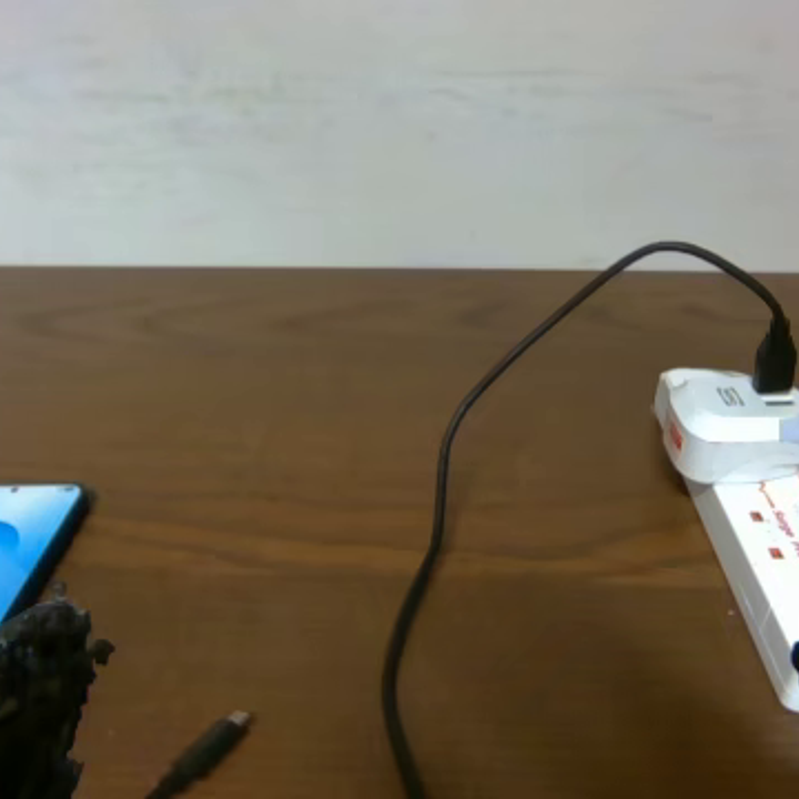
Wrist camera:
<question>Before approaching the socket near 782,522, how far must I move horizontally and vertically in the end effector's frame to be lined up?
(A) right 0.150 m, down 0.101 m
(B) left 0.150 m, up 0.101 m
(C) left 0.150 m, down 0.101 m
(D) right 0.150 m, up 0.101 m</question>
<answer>(A) right 0.150 m, down 0.101 m</answer>
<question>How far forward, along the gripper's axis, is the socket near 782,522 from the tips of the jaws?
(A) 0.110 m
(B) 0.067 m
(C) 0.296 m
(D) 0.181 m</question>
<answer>(D) 0.181 m</answer>
